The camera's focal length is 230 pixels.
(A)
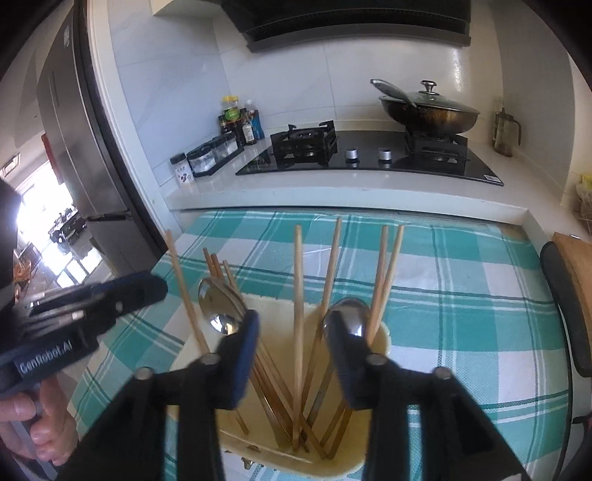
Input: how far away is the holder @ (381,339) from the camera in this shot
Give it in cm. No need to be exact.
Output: About 15 cm.
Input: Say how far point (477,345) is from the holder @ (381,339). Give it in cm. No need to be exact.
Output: About 21 cm.
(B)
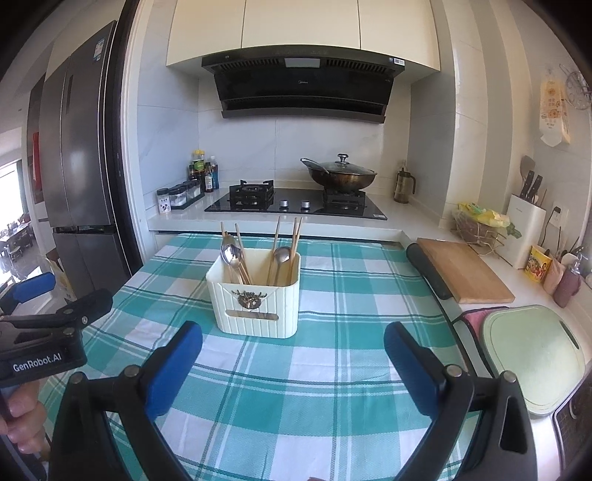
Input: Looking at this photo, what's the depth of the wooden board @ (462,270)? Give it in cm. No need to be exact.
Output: About 48 cm.
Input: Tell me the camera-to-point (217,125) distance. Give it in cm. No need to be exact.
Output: About 114 cm.
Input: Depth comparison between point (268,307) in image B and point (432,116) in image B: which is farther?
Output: Point (432,116) in image B.
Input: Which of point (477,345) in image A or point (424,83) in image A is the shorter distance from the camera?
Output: Point (477,345) in image A.
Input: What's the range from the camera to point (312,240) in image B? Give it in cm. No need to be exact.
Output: About 80 cm.
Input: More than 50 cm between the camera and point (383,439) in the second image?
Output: Nope.
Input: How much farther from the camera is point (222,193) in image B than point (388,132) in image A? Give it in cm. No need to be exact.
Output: 45 cm.
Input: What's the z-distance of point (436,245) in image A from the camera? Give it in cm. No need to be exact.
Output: About 36 cm.
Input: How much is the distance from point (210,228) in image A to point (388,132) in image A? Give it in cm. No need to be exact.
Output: About 74 cm.
